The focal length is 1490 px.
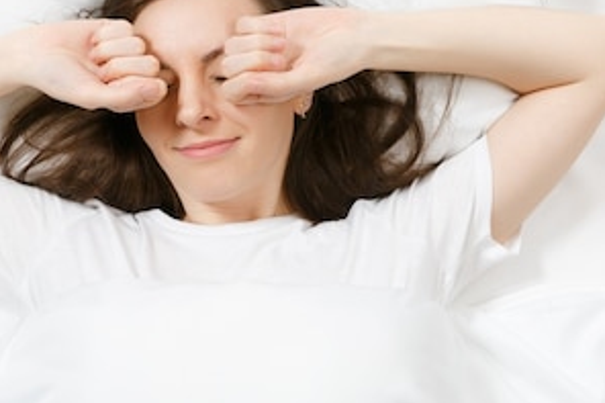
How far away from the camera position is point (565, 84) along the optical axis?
1493 millimetres

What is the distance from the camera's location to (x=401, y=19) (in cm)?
147

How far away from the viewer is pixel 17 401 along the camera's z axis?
53.1 inches

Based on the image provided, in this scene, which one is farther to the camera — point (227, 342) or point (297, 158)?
point (297, 158)

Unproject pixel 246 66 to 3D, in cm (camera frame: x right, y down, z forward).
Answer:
(-5, -13, 139)

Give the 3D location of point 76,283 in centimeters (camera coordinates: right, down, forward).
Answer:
(-22, 8, 145)

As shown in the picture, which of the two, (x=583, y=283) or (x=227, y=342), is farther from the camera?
(x=583, y=283)

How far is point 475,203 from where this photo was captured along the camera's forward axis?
146cm

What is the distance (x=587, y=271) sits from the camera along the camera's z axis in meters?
1.53

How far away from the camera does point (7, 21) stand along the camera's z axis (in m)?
1.53

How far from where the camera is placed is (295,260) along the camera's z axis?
4.85ft

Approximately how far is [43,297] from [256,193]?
24cm

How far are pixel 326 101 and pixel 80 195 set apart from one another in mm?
275

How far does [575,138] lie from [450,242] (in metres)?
0.16

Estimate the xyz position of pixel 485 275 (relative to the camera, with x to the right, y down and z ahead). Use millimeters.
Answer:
(186, 75, 1525)

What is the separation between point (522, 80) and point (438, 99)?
0.09 metres

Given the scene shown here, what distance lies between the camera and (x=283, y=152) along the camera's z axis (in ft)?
4.96

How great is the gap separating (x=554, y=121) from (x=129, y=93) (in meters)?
0.42

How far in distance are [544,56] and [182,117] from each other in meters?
0.36

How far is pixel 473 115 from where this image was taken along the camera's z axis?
152cm
